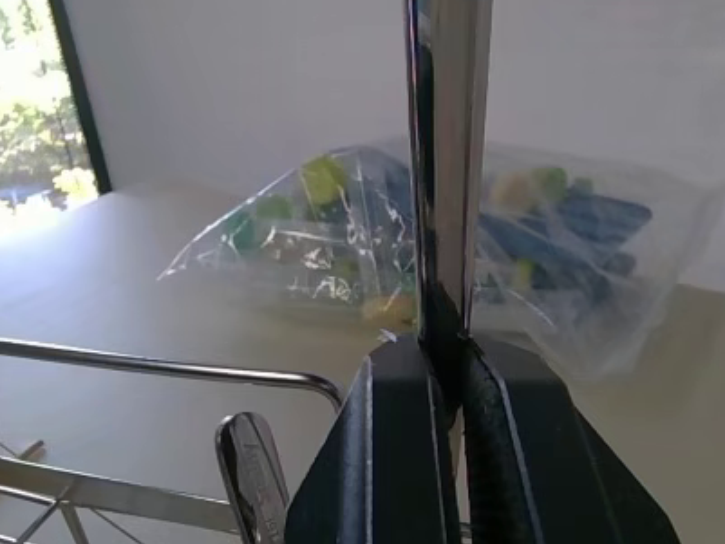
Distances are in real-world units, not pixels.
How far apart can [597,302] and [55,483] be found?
34.5 cm

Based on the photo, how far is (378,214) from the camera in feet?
1.67

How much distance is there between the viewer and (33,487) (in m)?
0.19

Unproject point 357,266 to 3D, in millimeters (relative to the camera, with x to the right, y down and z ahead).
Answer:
(-4, -3, 492)

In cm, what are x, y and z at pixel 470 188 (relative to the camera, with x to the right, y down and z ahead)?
(1.3, -1.0, 8.5)

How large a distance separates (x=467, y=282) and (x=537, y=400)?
0.83 inches

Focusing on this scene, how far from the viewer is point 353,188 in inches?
20.75

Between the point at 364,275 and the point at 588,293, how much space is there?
0.476 ft

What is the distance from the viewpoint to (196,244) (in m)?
0.55

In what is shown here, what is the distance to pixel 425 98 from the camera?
7.9 cm

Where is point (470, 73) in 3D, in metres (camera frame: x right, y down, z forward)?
(0.011, -0.021, 0.077)

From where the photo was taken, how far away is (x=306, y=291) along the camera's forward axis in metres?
0.50

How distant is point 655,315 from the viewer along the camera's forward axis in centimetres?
46.3

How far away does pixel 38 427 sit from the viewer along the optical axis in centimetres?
43.6

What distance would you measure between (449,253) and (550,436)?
27 millimetres

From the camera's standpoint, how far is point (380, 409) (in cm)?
7.3

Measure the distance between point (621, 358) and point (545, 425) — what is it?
380 millimetres
